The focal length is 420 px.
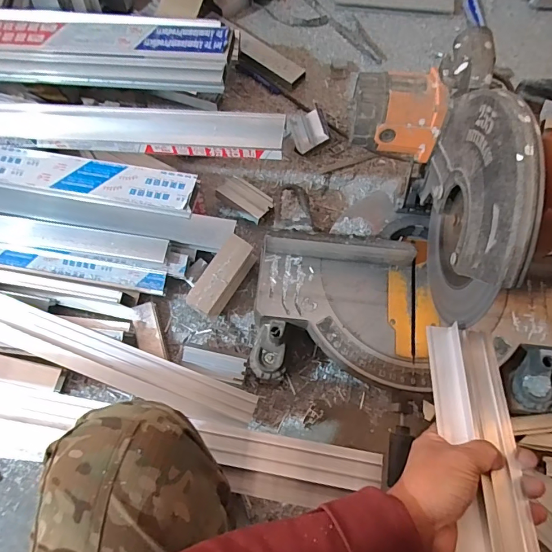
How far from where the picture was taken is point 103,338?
2.373 feet

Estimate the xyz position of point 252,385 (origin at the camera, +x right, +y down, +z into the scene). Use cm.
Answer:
(-4.2, 19.1, 73.4)

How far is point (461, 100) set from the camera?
50.2 centimetres

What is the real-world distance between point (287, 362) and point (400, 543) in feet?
1.410

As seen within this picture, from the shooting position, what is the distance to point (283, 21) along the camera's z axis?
1.010 metres

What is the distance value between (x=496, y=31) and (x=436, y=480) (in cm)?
107.8

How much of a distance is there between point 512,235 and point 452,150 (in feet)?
0.634

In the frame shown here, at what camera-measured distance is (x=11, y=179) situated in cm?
64.3

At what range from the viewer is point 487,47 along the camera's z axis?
47.9cm

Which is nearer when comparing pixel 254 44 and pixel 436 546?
pixel 436 546

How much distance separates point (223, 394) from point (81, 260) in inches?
14.22

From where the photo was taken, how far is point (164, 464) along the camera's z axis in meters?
0.328

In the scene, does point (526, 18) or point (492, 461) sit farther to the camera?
point (526, 18)

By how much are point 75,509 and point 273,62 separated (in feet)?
2.999

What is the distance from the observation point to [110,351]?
715 mm

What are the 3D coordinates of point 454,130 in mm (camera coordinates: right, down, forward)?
(216, -176, 511)

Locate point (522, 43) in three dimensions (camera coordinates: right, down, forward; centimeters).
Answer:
(58.1, -54.8, 99.5)

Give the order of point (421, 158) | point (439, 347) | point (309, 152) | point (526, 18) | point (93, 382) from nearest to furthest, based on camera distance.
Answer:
point (439, 347), point (421, 158), point (93, 382), point (309, 152), point (526, 18)

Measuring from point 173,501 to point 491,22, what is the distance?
47.39 inches

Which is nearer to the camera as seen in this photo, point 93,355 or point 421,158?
point 421,158

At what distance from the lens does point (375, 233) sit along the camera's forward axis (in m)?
0.695

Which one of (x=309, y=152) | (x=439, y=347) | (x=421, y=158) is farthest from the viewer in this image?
(x=309, y=152)

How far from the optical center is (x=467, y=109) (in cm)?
48.0
